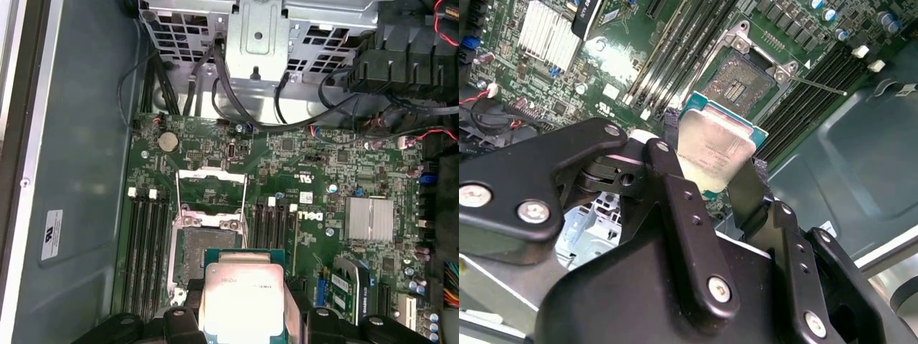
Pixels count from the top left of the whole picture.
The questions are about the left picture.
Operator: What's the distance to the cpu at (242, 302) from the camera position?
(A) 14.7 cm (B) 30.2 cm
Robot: A
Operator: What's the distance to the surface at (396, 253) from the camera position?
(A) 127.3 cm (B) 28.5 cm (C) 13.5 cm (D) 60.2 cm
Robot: B
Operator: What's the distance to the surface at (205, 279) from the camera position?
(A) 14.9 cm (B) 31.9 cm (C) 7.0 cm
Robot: A
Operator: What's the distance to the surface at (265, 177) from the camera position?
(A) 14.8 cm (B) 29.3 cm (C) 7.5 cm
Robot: B
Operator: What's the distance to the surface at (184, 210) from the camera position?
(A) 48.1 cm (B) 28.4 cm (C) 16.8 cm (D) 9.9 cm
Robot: B
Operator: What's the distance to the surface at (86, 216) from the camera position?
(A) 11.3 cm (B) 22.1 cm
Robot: B
